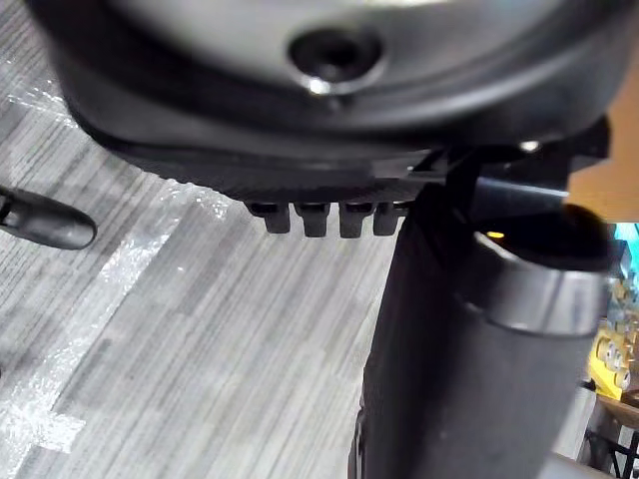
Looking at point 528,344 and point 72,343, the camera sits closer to point 528,344.
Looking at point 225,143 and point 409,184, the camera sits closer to point 225,143.
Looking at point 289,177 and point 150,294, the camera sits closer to point 289,177.
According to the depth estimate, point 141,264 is 56 centimeters from the camera.
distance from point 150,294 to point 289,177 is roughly 62 centimeters
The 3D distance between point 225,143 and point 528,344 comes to 6 centimeters.
